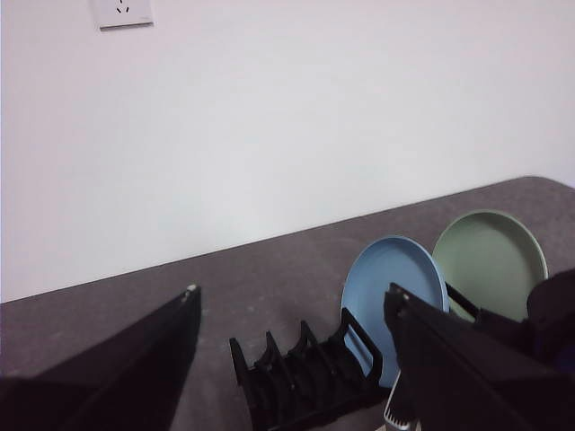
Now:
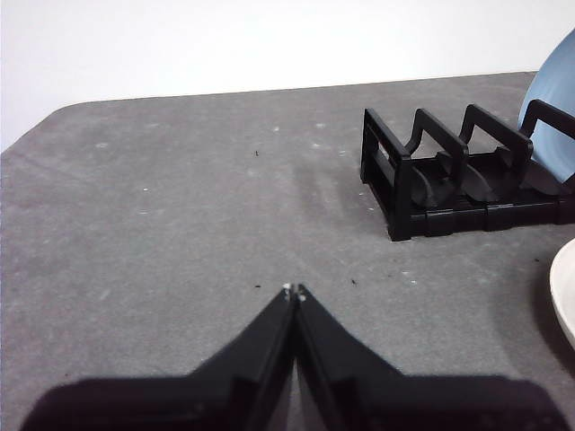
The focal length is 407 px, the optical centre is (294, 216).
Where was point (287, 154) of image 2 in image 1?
hidden
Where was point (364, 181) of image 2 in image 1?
[239, 384]
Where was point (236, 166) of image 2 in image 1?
hidden
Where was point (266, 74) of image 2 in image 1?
[156, 252]
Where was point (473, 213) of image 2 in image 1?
[309, 416]
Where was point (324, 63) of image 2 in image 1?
[205, 235]
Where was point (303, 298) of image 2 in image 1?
on the gripper
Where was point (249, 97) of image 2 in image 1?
[143, 278]
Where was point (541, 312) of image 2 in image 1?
out of view
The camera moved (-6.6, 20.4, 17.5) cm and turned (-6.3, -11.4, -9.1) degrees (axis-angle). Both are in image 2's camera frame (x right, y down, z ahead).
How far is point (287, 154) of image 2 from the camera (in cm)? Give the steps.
Same point in image 1: hidden, so can't triangulate
Estimated depth ≈ 50.6 cm
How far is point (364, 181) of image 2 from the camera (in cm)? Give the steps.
Same point in image 1: (239, 384)
Lens distortion: small
Without the rotation = (239, 384) rotated by (6.3, 11.4, 9.1) degrees = (299, 328)
Parallax in y = 328 − 181 = 147 px
Pixels from centre = 328 − 216 = 112 px
Depth = (focal length × move down − pixels from centre × move ahead) ÷ parallax = (407 × 20.4 − 112 × 17.5) ÷ 147 = (8302.8 − 1960) ÷ 147 = 6342.8 ÷ 147 = 43.1 cm
